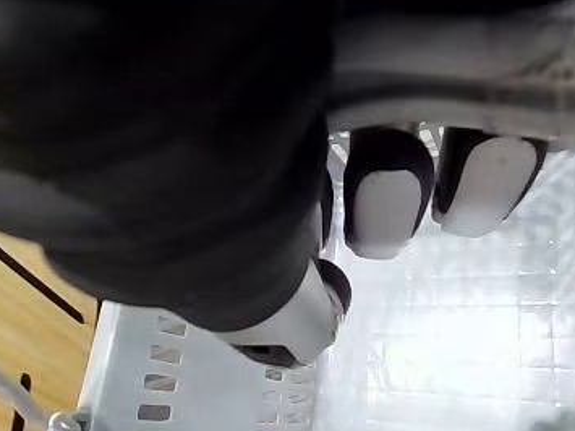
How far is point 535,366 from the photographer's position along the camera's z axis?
292 mm

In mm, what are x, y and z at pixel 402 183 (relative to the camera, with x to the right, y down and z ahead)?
(21, -6, 91)

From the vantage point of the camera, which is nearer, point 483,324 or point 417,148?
point 417,148

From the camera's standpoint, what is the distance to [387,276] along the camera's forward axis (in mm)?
338

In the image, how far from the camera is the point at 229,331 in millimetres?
86

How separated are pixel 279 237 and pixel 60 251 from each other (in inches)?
1.14

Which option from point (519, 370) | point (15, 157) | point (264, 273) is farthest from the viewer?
point (519, 370)

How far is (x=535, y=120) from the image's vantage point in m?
0.062

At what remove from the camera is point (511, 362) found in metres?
0.298

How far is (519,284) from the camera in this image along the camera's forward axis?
312mm

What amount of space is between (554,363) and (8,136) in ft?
1.050

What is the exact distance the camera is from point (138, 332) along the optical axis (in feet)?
0.726

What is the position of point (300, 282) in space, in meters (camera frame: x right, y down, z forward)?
(0.002, 0.012, 0.083)

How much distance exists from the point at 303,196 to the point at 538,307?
28.7 centimetres

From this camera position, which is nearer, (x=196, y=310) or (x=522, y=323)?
(x=196, y=310)

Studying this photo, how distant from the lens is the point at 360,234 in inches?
4.07

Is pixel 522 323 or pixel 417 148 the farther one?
pixel 522 323

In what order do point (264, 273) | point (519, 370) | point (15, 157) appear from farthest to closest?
point (519, 370)
point (264, 273)
point (15, 157)

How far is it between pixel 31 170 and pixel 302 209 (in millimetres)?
34

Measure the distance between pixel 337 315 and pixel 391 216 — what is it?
2.5cm

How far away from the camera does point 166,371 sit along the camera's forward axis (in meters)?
0.232

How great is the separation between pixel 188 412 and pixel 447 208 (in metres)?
0.194

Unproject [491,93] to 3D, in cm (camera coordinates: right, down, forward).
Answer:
(2.5, -1.5, 6.2)
